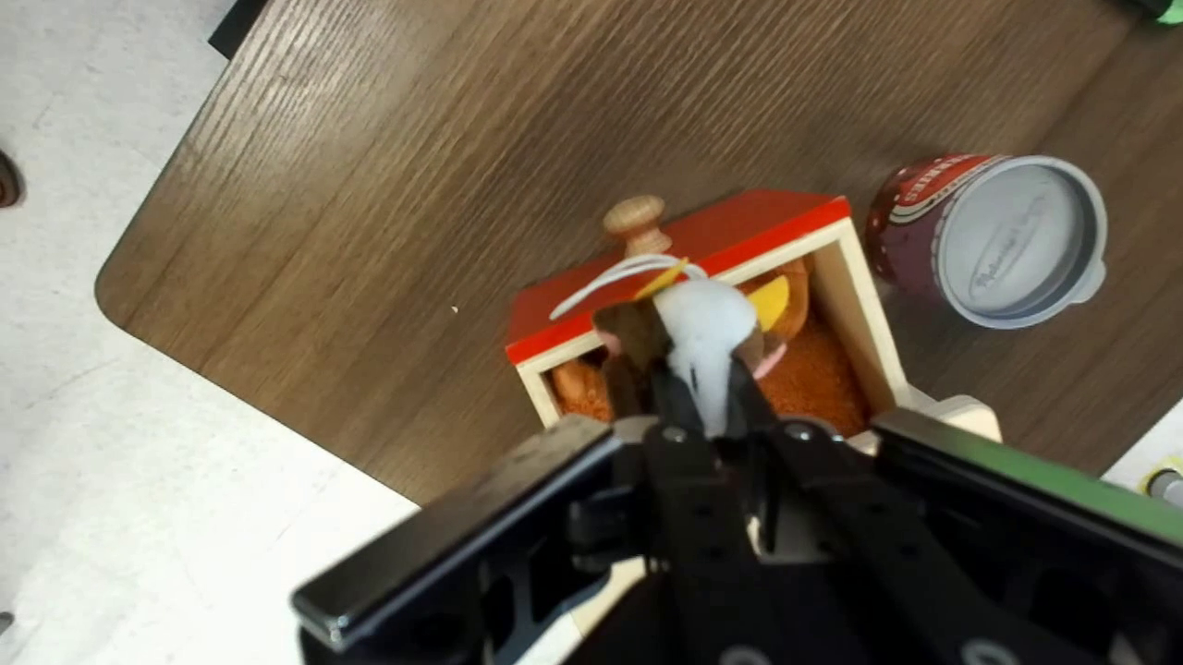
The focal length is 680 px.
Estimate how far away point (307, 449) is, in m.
1.054
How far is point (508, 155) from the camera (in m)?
0.294
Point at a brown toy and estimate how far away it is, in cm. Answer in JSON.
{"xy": [638, 336], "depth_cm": 17.2}
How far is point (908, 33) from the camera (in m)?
0.291
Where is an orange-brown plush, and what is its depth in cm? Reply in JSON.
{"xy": [814, 387], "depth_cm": 24.3}
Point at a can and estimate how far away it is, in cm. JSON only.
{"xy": [1025, 243], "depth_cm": 26.2}
